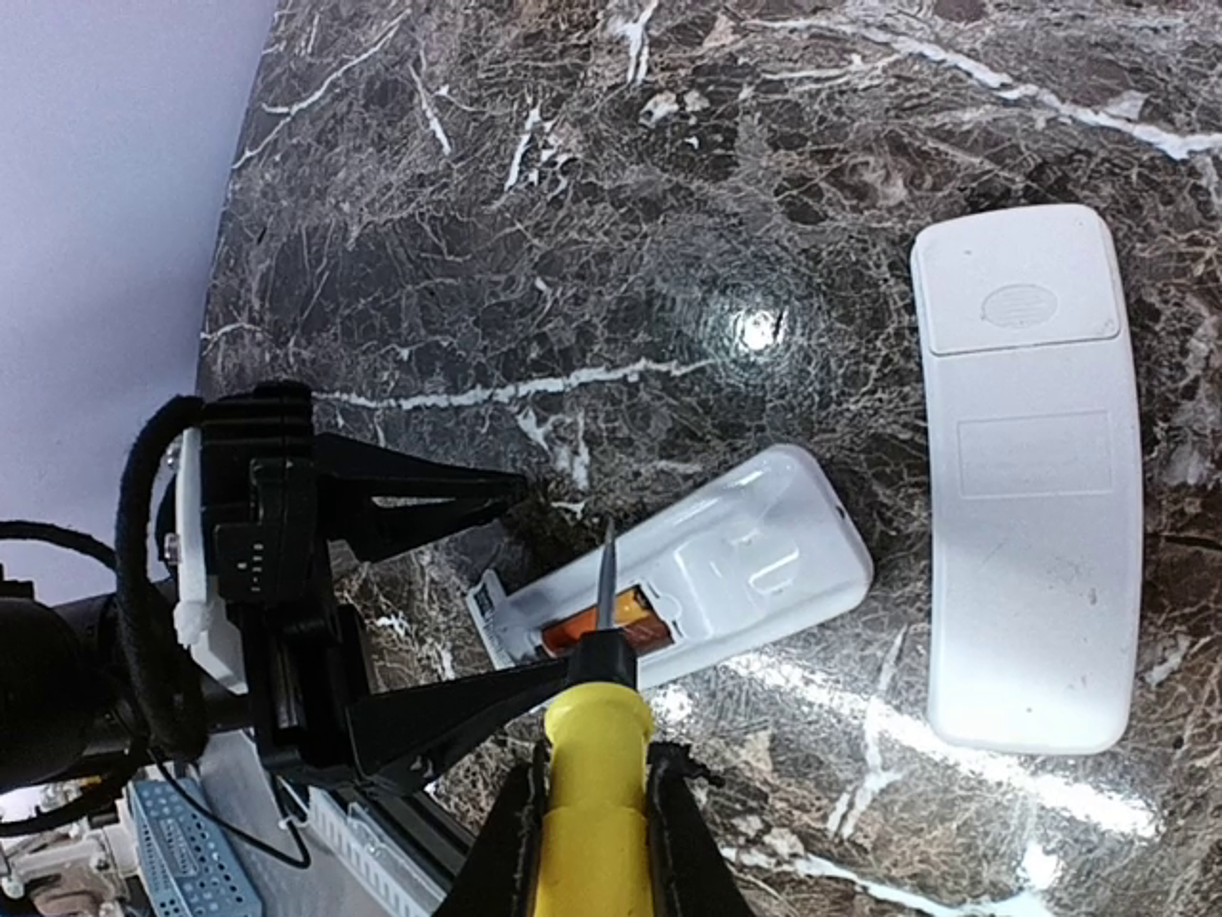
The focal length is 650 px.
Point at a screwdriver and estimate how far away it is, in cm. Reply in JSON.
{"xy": [600, 725], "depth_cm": 9.9}
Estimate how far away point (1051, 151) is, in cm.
13.2
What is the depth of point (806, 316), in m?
0.182
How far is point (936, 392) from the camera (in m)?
0.143
